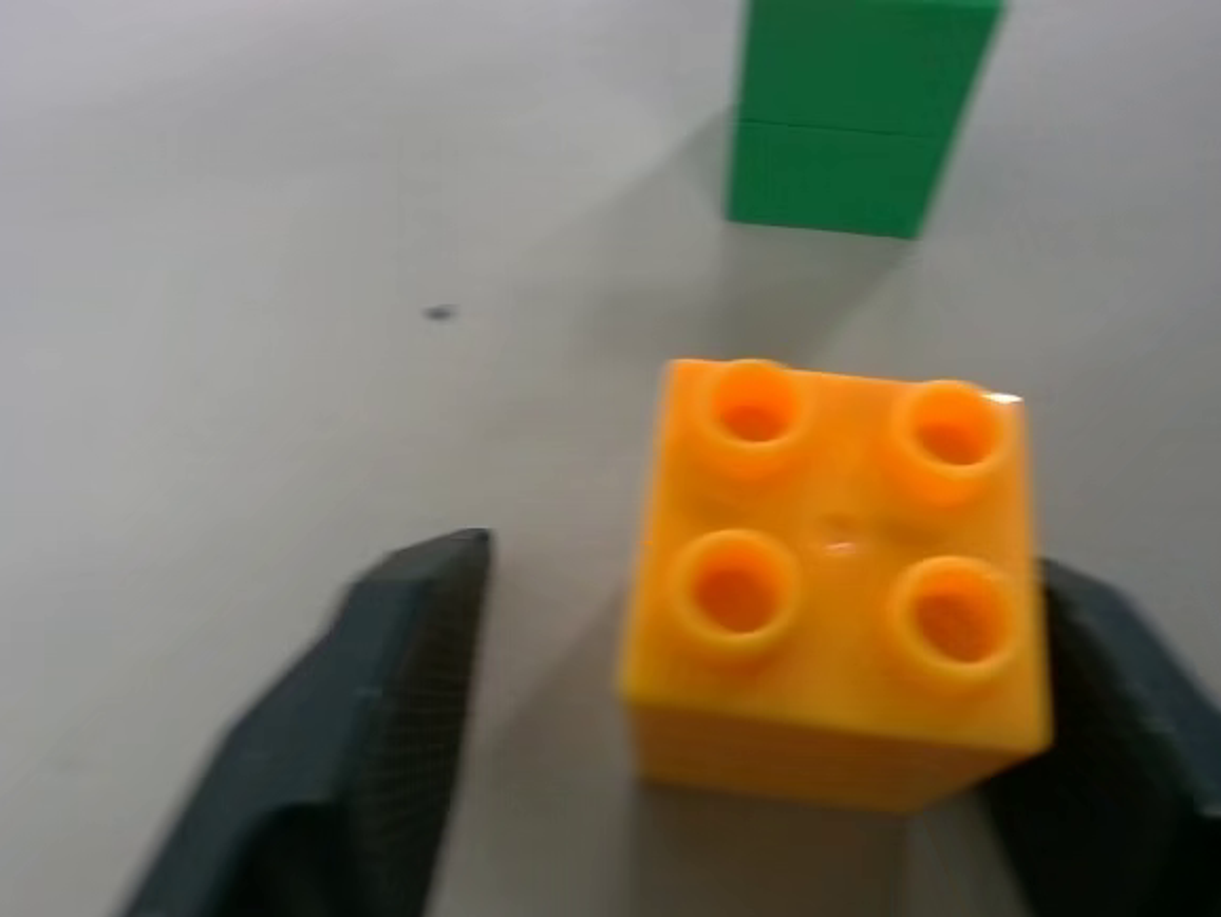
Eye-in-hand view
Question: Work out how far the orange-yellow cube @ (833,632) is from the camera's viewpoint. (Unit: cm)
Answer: The orange-yellow cube @ (833,632) is at a depth of 7.2 cm.

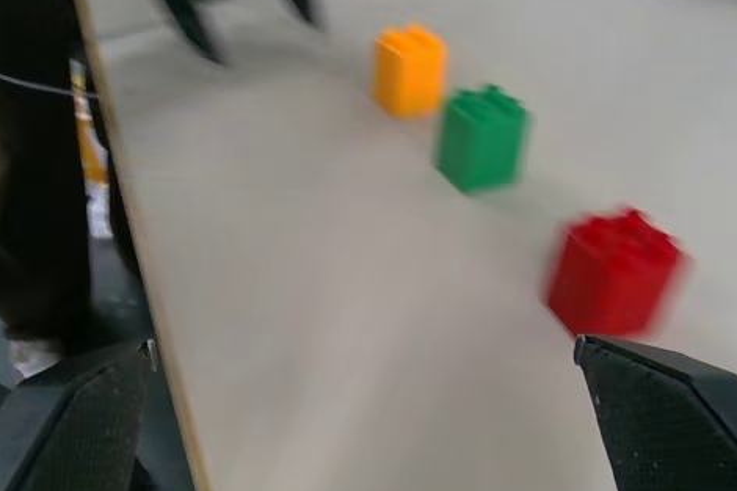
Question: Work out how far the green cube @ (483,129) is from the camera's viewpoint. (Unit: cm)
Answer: The green cube @ (483,129) is at a depth of 28.1 cm.

